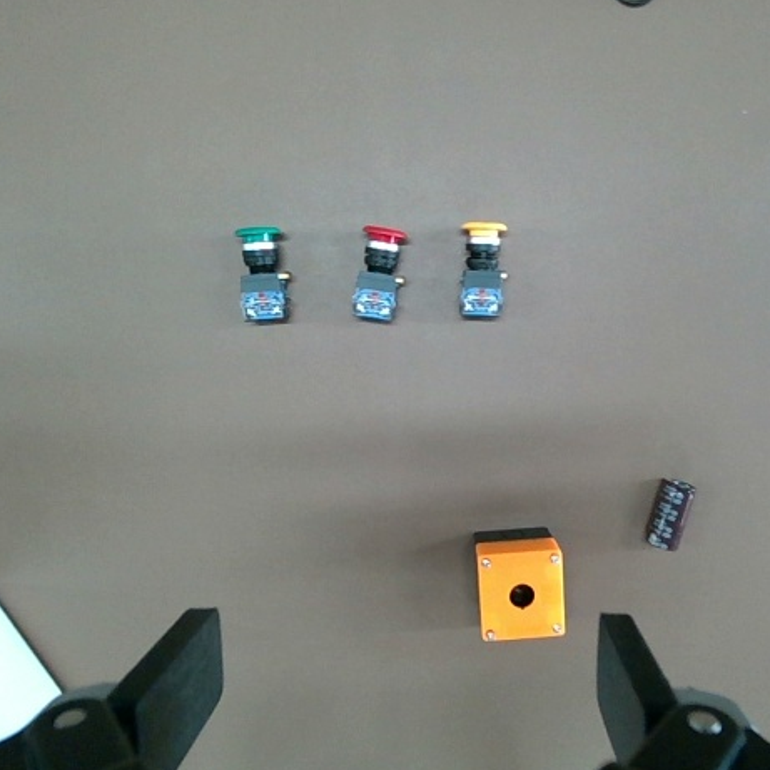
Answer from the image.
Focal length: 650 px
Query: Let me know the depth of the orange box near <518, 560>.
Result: It's about 55.2 cm away.
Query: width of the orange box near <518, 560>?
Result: Around 7.3 cm across.
